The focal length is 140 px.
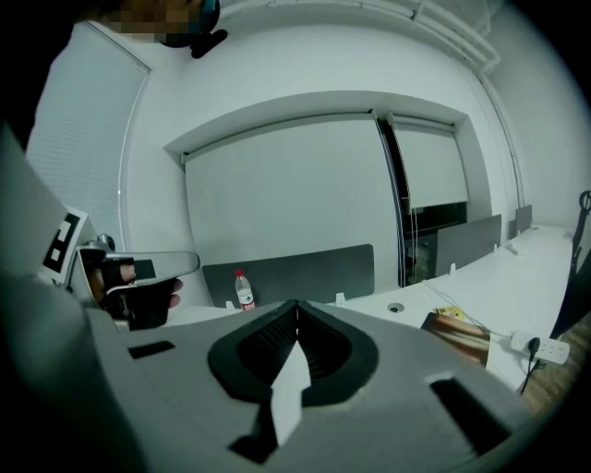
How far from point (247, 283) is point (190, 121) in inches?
37.46

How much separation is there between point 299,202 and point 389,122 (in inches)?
31.24

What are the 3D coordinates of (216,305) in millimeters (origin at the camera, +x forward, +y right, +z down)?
(623, -419, 376)

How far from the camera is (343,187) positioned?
2.194 ft

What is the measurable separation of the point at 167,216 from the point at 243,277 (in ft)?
1.989

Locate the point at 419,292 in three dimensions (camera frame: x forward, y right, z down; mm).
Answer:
(461, 535, 256)

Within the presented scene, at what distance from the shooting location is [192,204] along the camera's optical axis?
755mm

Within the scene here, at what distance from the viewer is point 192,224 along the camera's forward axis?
2.526 feet

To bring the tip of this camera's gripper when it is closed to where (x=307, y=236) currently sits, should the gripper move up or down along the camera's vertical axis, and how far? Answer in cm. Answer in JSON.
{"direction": "up", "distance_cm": 3.6}

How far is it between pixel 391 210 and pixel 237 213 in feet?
2.762

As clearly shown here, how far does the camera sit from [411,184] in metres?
0.674

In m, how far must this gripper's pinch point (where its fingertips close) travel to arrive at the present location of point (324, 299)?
0.524

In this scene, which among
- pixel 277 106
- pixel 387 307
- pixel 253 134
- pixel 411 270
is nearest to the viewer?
pixel 387 307

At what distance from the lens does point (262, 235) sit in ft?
2.402

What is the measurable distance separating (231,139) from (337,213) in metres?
0.756

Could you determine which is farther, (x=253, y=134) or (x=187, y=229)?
(x=187, y=229)

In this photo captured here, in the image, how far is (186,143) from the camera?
64.2 centimetres

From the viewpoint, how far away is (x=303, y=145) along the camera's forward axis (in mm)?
662

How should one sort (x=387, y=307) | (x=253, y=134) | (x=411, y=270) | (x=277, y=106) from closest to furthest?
(x=387, y=307) → (x=277, y=106) → (x=253, y=134) → (x=411, y=270)

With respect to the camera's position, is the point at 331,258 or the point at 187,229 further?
the point at 187,229

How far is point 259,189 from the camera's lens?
0.708 m

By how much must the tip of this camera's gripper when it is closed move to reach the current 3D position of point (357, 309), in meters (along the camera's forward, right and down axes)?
(0.380, 0.250, 0.250)

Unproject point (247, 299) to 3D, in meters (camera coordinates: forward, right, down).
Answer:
(0.527, -0.206, 0.274)

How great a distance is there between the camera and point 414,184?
0.671m

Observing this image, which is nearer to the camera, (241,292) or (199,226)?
(241,292)

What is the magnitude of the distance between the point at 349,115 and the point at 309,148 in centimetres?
31.9

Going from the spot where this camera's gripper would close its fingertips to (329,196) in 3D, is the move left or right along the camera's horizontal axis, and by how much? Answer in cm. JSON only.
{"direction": "right", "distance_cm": 17.2}
